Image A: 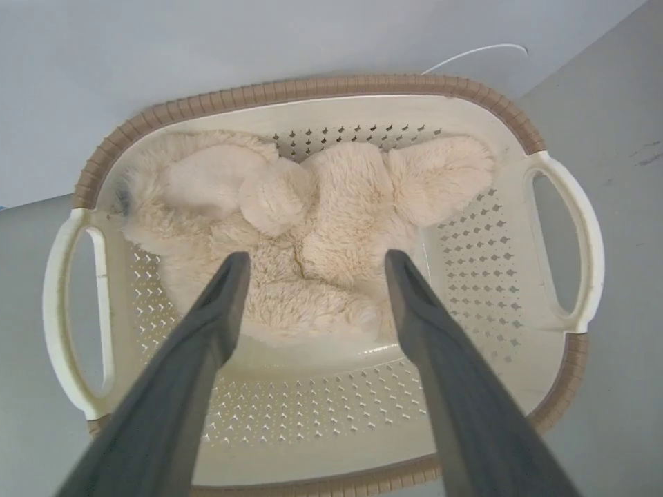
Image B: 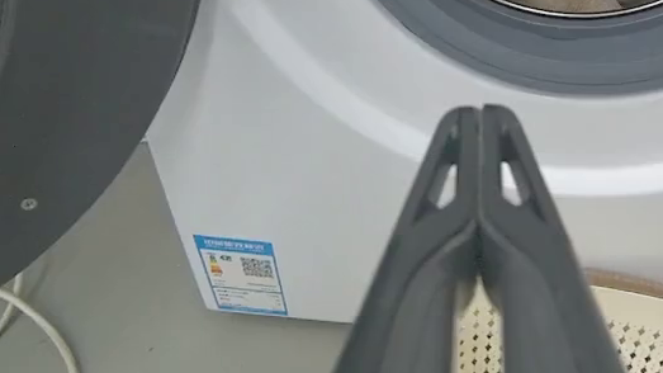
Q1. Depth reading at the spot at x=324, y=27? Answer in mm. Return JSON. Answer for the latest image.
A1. {"value_mm": 441}

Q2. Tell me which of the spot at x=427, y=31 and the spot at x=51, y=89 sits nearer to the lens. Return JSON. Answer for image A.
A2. {"value": "spot at x=51, y=89"}

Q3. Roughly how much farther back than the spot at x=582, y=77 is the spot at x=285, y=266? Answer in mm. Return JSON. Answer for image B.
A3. {"value_mm": 191}

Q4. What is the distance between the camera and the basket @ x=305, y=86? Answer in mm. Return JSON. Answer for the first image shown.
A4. {"value_mm": 239}

